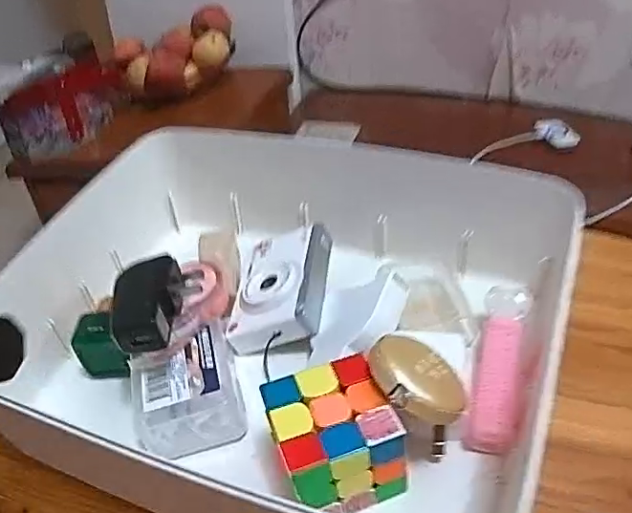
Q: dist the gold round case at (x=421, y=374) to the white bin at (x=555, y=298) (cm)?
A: 7.9 cm
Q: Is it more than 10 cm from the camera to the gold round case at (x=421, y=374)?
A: yes
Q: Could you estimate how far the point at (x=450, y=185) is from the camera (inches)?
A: 14.1 in
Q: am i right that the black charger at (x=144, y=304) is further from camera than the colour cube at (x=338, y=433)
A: yes
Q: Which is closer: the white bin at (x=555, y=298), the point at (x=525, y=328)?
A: the white bin at (x=555, y=298)
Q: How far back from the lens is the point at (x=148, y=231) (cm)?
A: 44.2 cm
